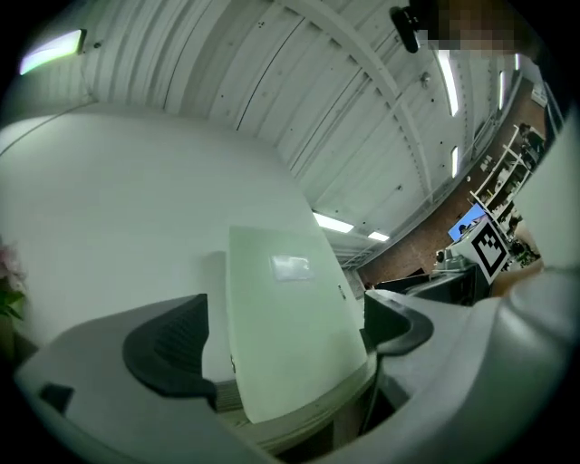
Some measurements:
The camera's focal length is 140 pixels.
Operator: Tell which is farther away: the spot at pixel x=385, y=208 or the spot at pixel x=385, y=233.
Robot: the spot at pixel x=385, y=233
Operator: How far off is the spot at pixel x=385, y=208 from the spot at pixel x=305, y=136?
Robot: around 10.0ft
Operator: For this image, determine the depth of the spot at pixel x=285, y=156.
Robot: around 5.4ft
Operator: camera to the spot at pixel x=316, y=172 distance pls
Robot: around 6.5ft
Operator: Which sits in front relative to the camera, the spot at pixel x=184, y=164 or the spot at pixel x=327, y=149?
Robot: the spot at pixel x=184, y=164
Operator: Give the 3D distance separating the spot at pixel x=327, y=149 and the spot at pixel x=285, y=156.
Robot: around 2.0ft
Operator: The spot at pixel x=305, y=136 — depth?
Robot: around 4.9ft
